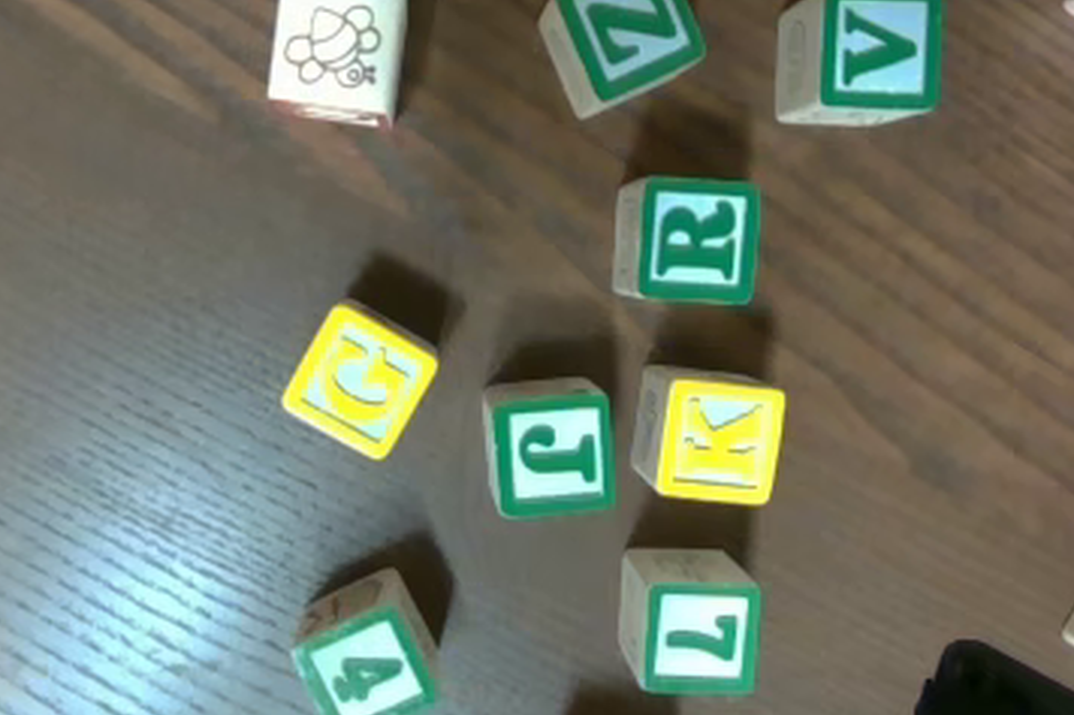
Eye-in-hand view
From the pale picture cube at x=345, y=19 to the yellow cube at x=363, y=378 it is 0.087 metres.
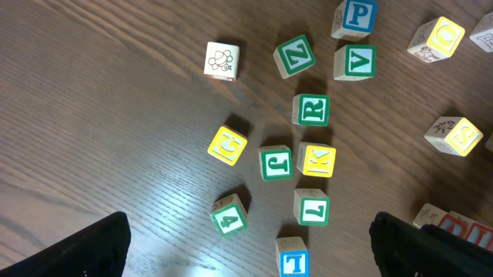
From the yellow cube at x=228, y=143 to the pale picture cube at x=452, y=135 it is 0.226 metres.
